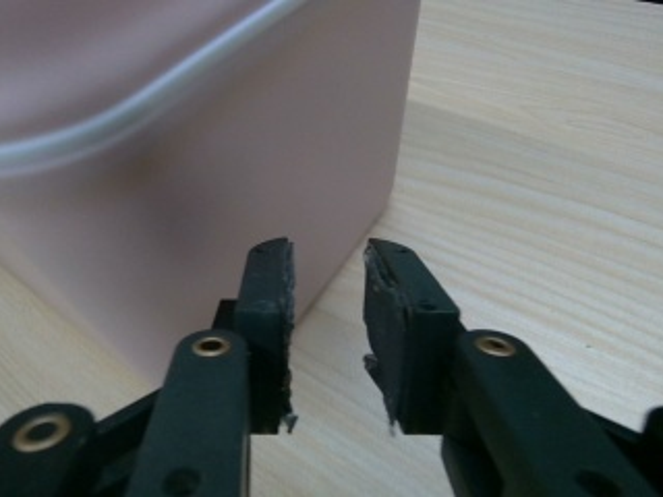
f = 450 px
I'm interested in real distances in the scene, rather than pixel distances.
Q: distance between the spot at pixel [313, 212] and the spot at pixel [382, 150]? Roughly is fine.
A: 5 cm
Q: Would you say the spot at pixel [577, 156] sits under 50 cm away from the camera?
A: yes
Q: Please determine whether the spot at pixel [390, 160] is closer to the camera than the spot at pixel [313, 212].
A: no
